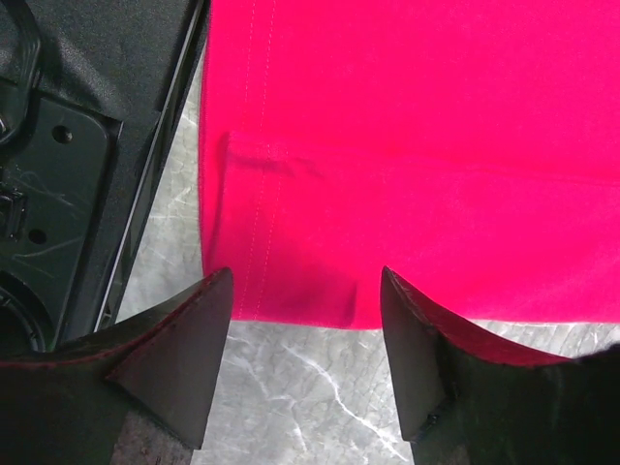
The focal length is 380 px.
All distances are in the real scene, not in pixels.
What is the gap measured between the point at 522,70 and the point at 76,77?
173 millimetres

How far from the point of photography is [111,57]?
0.130 m

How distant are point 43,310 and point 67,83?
8.8 cm

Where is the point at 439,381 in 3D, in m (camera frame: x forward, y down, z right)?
(0.074, 0.029, 0.024)

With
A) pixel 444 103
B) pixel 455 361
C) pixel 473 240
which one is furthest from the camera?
pixel 473 240

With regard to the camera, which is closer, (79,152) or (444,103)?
(79,152)

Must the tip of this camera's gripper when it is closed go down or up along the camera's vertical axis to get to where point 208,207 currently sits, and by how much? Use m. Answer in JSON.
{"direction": "up", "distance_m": 0.028}

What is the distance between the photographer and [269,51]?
0.138m

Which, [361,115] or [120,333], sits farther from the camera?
[361,115]

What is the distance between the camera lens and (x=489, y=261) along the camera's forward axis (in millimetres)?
190

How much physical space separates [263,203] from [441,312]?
86 mm

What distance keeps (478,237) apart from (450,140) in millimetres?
51

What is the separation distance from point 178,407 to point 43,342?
0.312ft

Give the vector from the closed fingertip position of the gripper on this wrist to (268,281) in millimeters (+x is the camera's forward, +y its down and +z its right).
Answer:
(22, 4, -17)

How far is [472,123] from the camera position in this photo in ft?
0.535

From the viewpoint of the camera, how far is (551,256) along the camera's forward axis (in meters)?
0.197

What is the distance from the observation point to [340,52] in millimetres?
143

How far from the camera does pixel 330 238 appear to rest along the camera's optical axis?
168mm

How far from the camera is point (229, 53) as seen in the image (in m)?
0.136

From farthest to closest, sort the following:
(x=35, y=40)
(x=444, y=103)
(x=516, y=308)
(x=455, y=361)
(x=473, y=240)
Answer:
(x=516, y=308) → (x=473, y=240) → (x=444, y=103) → (x=35, y=40) → (x=455, y=361)

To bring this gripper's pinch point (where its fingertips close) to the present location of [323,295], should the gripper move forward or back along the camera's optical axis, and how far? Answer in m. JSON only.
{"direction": "forward", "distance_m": 0.029}

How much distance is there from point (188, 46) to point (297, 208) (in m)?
0.072

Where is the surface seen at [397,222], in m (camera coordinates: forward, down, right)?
(0.171, -0.004, 0.036)

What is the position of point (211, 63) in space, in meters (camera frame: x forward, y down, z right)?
(0.136, -0.060, -0.038)

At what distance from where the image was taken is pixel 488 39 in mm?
151

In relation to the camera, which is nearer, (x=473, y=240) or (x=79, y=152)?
(x=79, y=152)

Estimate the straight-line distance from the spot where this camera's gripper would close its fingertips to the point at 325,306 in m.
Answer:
0.037
